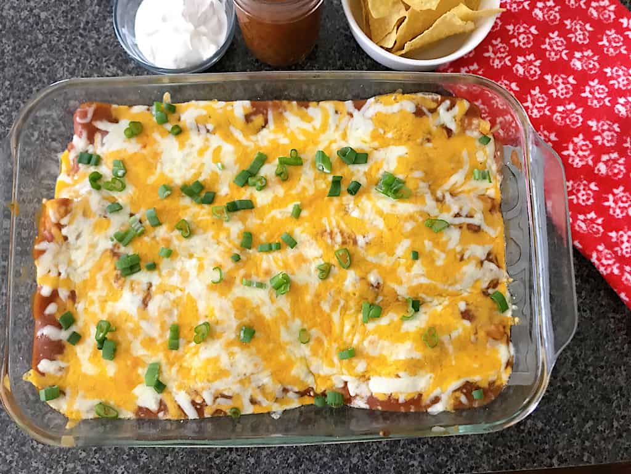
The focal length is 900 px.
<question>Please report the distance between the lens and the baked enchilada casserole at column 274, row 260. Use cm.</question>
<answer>About 53.3 centimeters</answer>
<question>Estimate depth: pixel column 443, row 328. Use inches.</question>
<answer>About 20.7 inches</answer>
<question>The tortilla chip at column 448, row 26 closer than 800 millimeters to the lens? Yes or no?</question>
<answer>Yes</answer>
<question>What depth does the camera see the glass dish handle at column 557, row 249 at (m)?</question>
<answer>About 0.543 meters</answer>
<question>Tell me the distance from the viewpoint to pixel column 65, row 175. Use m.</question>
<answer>About 0.542 meters</answer>
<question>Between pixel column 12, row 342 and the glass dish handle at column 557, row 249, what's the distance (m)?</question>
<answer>About 0.329 meters</answer>
